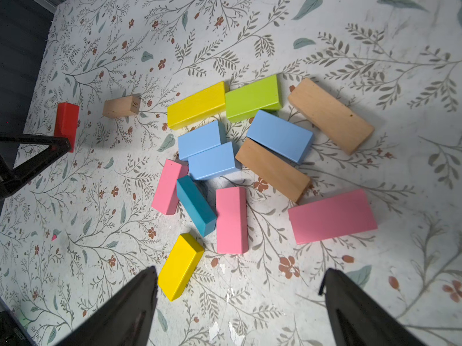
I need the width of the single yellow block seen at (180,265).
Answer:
3.3 cm
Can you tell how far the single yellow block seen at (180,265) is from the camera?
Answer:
21.0 cm
